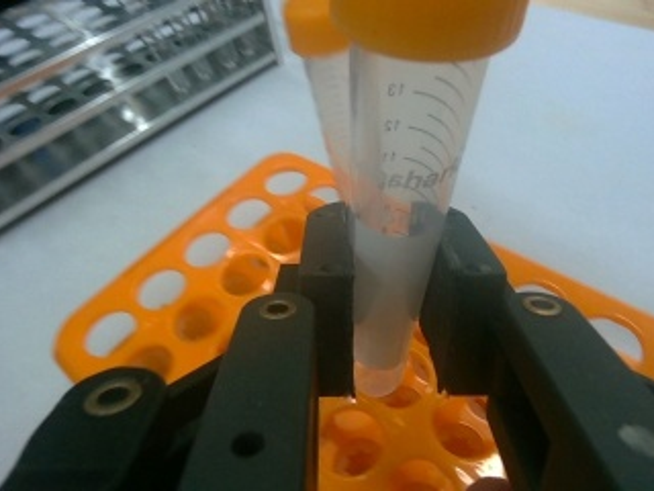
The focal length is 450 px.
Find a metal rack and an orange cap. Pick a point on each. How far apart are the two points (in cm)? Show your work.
Metal rack: at (95, 72), depth ~ 27.0 cm
Orange cap: at (409, 29), depth ~ 5.0 cm
Offset across the image ~ 18.2 cm
Depth offset = 27.0 - 5.0 = 22.0 cm
Total distance = sqrt(offset across the image**2 + depth offset**2) = sqrt(18.2**2 + 22.0**2) = 28.6 cm
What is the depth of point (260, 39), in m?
0.335
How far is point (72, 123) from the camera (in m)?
0.259
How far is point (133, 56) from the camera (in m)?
0.278
